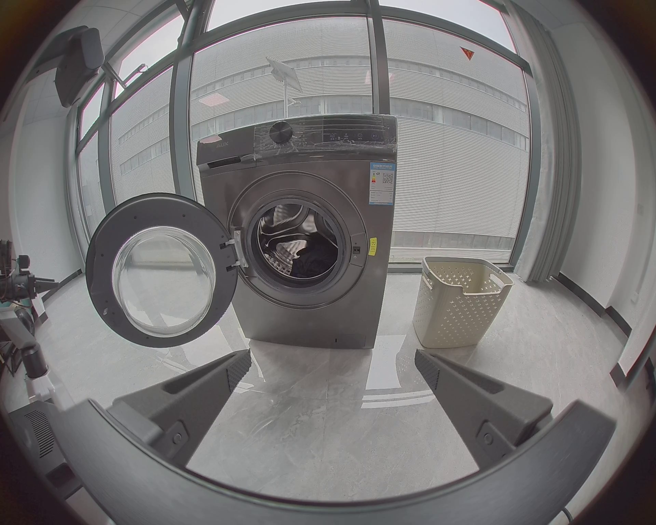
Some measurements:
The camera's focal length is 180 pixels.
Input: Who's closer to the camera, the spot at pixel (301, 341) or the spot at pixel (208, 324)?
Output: the spot at pixel (208, 324)
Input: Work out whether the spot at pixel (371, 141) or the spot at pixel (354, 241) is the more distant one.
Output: the spot at pixel (354, 241)
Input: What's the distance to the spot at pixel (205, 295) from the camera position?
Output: approximately 16.1 in
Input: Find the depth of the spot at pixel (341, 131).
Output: approximately 14.8 in
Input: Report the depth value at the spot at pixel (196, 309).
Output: approximately 16.5 in
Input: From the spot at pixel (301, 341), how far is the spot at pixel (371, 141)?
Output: approximately 29.6 in
